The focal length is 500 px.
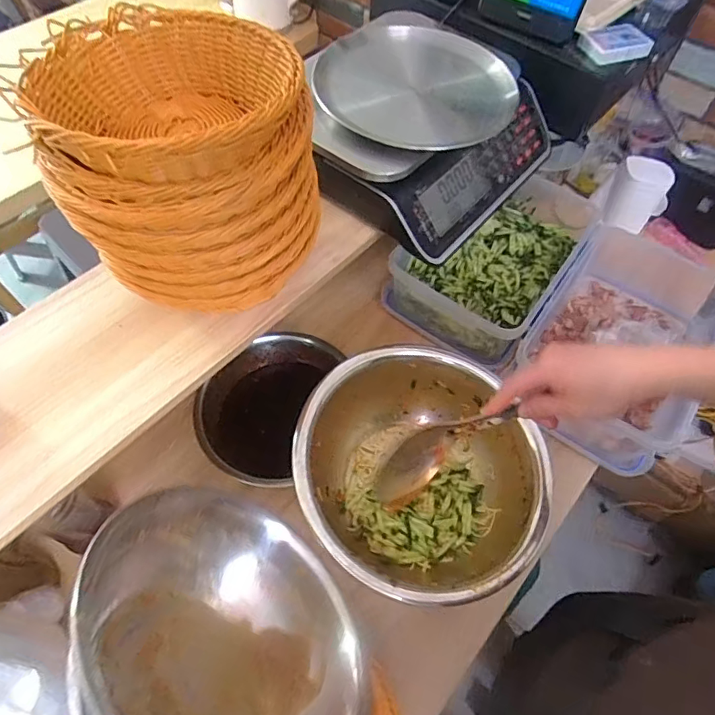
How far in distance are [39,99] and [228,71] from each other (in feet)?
0.509

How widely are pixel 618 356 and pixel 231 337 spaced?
0.377 meters

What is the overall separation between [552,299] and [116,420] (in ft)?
2.034

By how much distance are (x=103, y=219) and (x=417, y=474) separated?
35.6 centimetres

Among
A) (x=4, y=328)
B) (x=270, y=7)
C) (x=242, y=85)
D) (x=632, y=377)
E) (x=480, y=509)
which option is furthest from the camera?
(x=270, y=7)

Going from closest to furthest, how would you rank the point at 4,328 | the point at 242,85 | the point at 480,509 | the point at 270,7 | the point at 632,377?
the point at 632,377, the point at 242,85, the point at 4,328, the point at 480,509, the point at 270,7

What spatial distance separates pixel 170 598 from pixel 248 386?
371mm

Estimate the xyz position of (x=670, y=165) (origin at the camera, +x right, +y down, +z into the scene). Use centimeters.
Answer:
(56.9, -34.9, 89.0)

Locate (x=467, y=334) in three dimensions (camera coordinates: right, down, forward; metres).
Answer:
(0.175, -0.037, 0.787)

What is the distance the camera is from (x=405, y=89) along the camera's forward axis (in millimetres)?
620

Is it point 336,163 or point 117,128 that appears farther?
point 336,163

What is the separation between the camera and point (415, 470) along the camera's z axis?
0.501m

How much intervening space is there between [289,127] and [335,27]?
106.7cm

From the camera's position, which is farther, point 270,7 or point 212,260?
point 270,7

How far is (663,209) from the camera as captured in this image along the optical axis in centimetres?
92.7

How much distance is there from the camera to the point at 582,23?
2.162ft

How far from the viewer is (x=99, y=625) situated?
1.217ft

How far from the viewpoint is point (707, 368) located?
381 mm

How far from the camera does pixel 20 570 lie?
1.906 feet

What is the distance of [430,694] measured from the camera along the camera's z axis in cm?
81.5

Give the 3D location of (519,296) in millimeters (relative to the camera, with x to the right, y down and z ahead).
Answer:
(266, -100, 814)

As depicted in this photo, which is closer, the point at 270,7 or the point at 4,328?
the point at 4,328

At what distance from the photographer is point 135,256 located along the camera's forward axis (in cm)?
41.9
